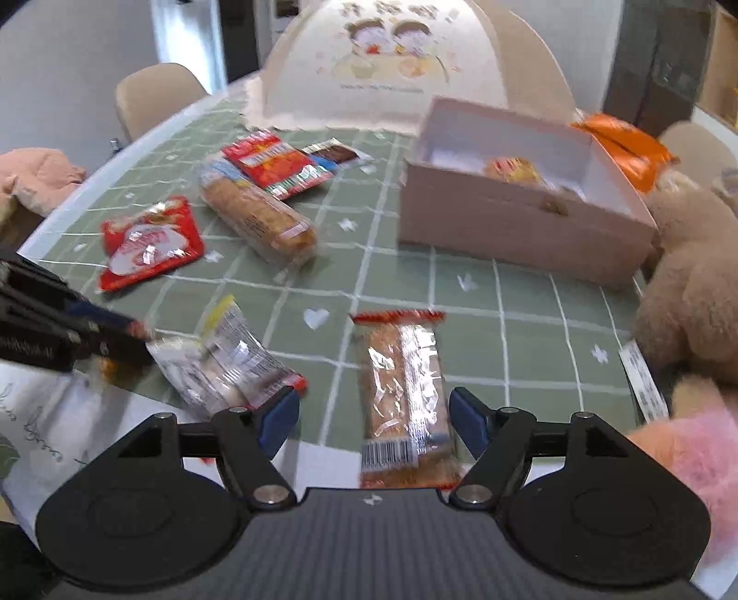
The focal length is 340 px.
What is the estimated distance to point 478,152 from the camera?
358 millimetres

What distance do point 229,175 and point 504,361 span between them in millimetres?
271

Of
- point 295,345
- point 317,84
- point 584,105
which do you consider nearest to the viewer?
point 295,345

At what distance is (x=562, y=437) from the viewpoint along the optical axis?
0.079 metres

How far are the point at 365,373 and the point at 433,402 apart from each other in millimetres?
44

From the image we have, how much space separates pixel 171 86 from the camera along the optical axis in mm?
827

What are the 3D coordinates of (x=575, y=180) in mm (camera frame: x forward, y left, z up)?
(345, -248, 160)

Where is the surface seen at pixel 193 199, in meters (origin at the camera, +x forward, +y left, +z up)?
(0.312, 0.187, 0.118)

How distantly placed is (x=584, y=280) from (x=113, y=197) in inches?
20.85

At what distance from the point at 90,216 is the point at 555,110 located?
0.816 metres

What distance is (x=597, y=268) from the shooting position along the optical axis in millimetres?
227

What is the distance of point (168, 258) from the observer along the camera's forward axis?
0.241 m

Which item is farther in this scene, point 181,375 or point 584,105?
point 584,105

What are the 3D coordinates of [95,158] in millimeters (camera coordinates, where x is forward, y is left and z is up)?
(1425, 1686, 931)

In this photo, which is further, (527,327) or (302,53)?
(302,53)

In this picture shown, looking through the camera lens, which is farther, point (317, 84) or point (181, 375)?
point (317, 84)

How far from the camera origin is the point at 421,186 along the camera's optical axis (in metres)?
0.222

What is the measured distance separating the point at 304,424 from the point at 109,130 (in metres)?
2.384

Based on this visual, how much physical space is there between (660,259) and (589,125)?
0.784 ft

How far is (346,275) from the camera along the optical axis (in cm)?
23.7

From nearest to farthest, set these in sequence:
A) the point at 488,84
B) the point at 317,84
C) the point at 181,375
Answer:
the point at 181,375 → the point at 488,84 → the point at 317,84

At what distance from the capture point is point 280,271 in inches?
9.46

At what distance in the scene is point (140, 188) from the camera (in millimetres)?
341
